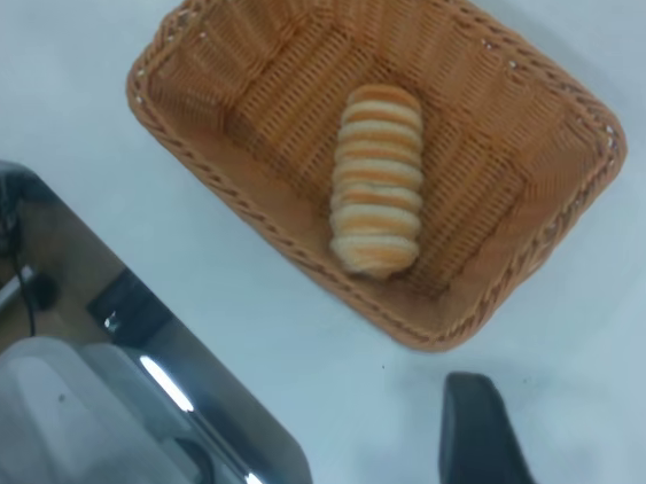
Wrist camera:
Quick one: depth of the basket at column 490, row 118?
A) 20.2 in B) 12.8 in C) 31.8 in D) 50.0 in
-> A
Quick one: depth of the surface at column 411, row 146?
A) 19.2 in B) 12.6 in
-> A
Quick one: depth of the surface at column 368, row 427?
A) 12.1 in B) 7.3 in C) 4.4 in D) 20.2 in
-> D
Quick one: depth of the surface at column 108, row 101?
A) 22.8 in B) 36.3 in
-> A
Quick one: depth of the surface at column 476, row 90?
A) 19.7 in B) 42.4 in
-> A
